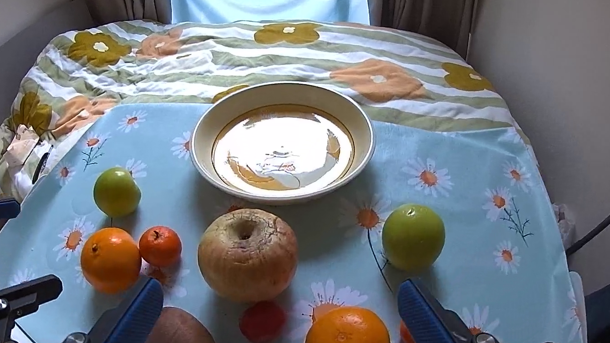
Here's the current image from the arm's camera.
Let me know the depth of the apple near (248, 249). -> ~17.5 cm.
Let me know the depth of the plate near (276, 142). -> ~31.5 cm.
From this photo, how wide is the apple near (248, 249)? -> ~6.8 cm.
